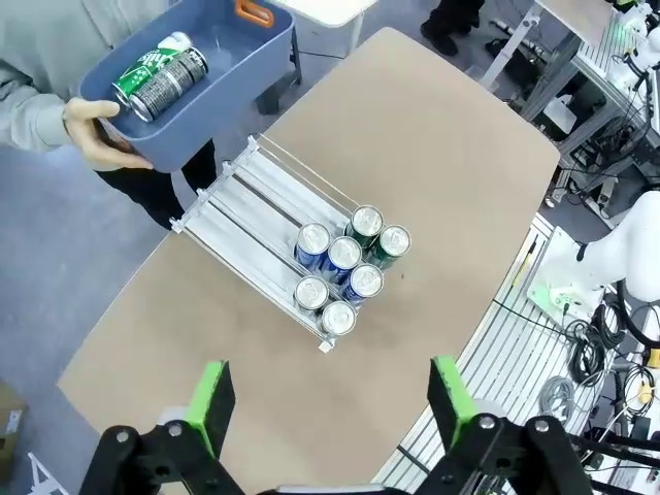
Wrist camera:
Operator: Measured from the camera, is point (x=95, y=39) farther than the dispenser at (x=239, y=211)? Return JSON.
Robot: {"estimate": false}
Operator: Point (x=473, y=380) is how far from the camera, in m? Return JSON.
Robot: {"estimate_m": 0.81}
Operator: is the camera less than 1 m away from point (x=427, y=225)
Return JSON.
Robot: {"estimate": true}
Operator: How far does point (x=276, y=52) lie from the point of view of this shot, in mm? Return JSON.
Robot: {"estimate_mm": 455}
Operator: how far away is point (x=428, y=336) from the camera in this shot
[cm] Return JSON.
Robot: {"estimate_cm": 69}
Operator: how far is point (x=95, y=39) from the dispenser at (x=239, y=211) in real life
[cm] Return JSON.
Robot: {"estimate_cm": 42}
